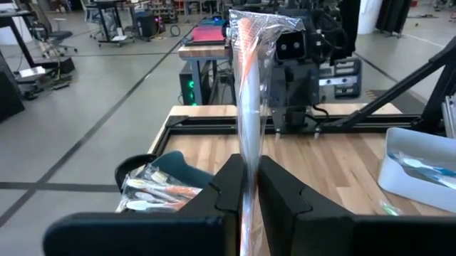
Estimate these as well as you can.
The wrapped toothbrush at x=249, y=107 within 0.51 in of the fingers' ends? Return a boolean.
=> false
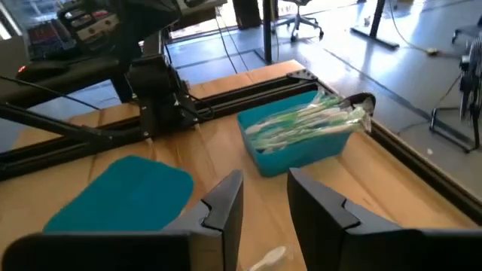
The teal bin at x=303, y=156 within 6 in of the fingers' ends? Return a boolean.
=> false
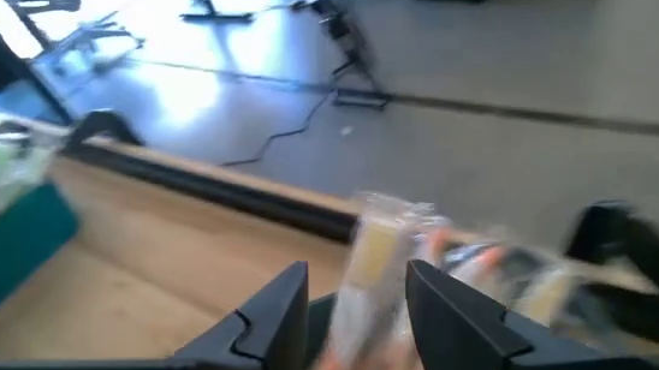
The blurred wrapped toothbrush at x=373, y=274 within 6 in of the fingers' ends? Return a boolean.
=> true
